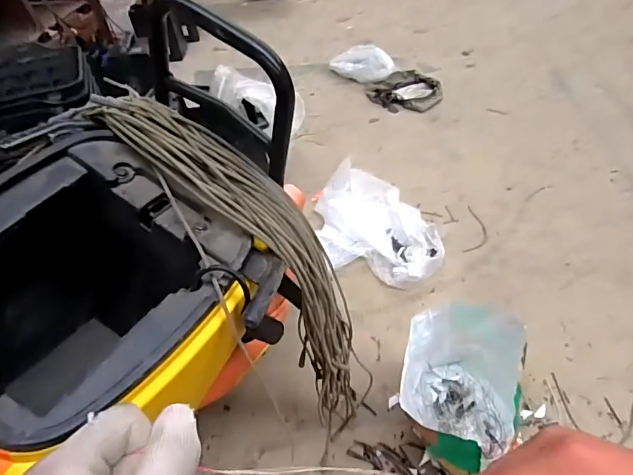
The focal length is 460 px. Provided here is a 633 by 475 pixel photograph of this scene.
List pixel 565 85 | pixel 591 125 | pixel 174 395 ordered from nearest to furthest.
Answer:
pixel 174 395 < pixel 591 125 < pixel 565 85

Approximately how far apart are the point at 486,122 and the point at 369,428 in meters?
1.219

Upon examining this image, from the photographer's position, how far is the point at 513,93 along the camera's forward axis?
1.717 m

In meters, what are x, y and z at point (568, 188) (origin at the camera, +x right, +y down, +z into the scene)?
(0.757, -0.149, 1.334)

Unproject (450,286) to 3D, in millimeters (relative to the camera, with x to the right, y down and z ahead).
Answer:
(332, 120, 1117)

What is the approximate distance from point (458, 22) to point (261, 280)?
223.7cm

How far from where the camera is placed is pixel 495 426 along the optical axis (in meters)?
0.844

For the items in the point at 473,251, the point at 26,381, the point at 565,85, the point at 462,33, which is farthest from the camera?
the point at 462,33

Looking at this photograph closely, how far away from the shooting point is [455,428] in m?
0.829

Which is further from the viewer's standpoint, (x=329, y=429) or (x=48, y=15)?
(x=48, y=15)

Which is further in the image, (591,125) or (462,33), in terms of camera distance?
(462,33)

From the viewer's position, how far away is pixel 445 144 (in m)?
1.603

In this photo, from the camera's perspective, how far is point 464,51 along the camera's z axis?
2053 mm

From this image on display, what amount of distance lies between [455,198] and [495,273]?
12.47 inches

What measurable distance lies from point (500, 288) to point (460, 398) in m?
0.293

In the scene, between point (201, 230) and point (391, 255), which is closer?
point (201, 230)

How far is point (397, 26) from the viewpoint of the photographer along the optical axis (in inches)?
93.26

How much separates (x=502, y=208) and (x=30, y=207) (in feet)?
3.860

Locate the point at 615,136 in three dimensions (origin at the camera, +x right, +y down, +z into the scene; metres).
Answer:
(1.007, -0.342, 1.480)

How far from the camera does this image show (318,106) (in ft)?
6.061

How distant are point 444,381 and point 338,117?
1166 millimetres

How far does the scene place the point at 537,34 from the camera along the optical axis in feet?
6.500

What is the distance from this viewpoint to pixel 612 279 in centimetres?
106.4
